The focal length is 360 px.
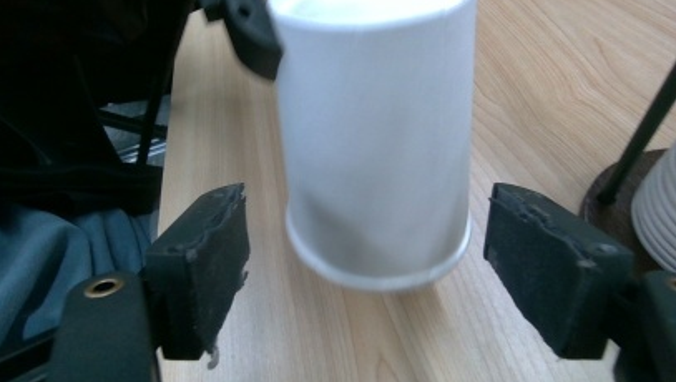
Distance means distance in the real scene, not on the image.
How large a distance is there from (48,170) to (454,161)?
29.5cm

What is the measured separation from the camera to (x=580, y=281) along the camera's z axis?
66 millimetres

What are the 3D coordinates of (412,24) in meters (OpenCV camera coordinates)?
(0.019, -0.043, 0.092)

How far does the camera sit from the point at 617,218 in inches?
7.02

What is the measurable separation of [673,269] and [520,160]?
9.2cm

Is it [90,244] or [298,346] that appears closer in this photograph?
[298,346]

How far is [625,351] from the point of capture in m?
0.063

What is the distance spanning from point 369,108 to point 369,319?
0.124m

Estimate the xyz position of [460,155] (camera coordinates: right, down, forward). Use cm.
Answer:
(4.1, -1.2, 12.1)

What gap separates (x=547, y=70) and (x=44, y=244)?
36.2 centimetres

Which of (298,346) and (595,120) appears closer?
(298,346)

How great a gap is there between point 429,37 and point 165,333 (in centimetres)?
9.2

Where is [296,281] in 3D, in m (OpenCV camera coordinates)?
(-0.024, 0.052, 0.208)

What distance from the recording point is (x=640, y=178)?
0.613 ft

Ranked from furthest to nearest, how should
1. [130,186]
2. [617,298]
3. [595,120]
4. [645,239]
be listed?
[130,186] > [595,120] > [645,239] > [617,298]

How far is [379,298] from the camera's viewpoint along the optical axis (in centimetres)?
19.3

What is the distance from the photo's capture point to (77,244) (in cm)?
23.9

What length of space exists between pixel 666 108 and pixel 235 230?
160 mm

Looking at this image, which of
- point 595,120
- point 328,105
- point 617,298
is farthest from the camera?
point 595,120

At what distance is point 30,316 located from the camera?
0.653ft

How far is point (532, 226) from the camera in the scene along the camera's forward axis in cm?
7.9

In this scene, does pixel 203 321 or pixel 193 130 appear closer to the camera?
pixel 203 321

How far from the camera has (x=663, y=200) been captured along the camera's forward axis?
15.1 cm
